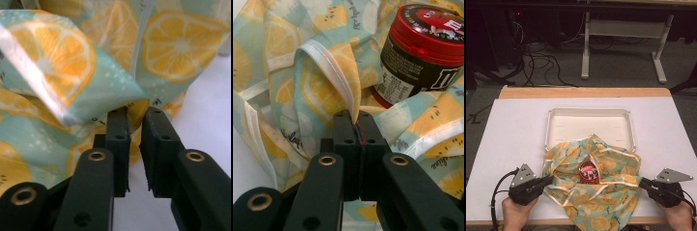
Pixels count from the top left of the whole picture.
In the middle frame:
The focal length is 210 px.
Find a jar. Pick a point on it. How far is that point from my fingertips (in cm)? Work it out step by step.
Where the fingertips would meet: pixel (348, 129), depth: about 11.4 cm
Jar: pixel (425, 53), depth: about 14.2 cm
Forward = object depth - fingertip depth = 14.2 - 11.4 = 2.8 cm
Right of the fingertips: about 5.5 cm
Down from the fingertips: about -5.0 cm
Total distance = sqrt(forward^2 + right^2 + down^2) = sqrt(2.8^2 + 5.5^2 + (-5.0)^2) = 7.9 cm
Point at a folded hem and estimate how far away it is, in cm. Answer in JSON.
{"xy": [353, 104], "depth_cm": 9.9}
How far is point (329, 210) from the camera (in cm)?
5.1
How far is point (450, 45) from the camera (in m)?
0.14
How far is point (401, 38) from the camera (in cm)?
14.9
